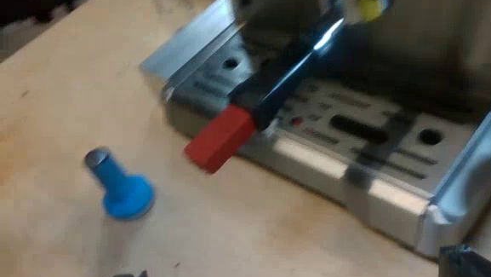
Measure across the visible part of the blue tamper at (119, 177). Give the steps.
Real size ≈ 7.3 cm
Edge pixels: (107, 148), (137, 218)
Apparent size = √((137 − 107)² + (218 − 148)²) = 76 px
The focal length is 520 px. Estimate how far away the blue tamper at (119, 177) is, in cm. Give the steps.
Depth = focal length × real size / apparent size = 520 × 7.3 / 76 = 49.9 cm
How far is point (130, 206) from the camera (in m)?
0.493
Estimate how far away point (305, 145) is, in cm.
44.0
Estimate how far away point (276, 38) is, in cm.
54.1
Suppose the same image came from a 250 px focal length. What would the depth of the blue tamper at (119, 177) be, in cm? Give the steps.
Depth = focal length × real size / apparent size = 250 × 7.3 / 76 = 24.0 cm
